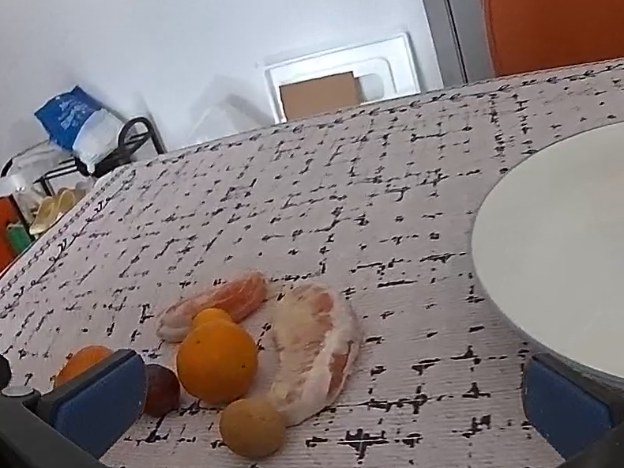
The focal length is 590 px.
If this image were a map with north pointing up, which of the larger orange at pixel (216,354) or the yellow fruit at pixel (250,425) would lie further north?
The larger orange.
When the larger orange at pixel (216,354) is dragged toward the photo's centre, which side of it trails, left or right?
Left.
